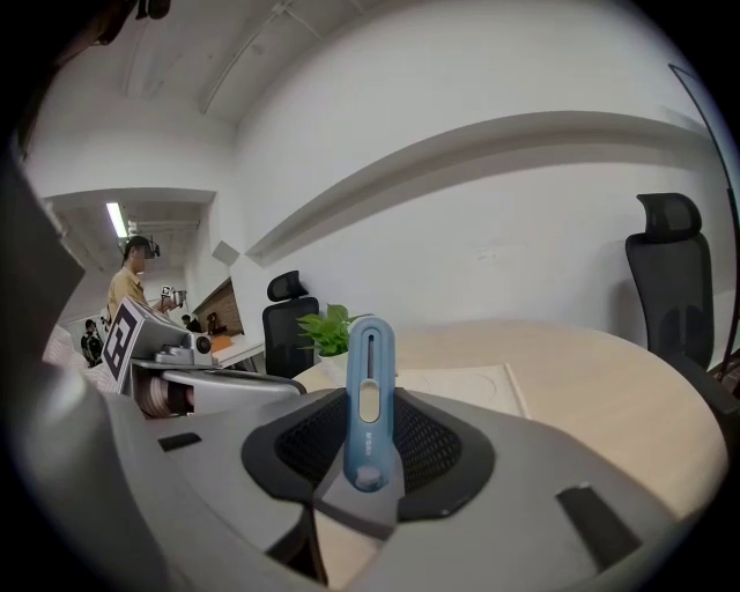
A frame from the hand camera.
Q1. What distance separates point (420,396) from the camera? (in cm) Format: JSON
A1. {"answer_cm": 9.5}

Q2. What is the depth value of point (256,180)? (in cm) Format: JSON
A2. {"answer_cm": 102.6}

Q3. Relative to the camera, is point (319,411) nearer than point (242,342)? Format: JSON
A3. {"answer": true}

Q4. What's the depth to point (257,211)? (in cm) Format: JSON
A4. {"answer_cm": 105.9}

